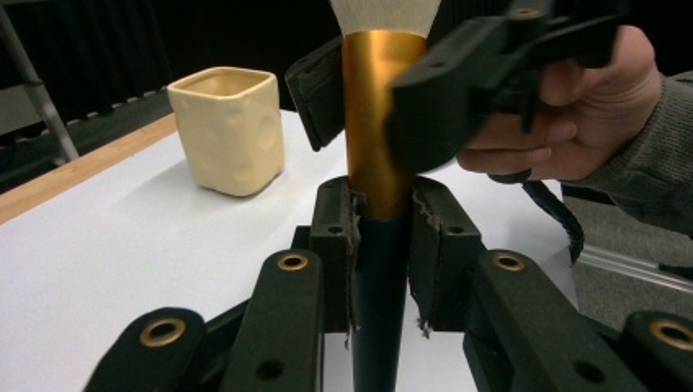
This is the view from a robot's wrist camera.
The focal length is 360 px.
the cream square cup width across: 4 in
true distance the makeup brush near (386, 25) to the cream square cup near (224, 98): 10 in
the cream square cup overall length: 5 in
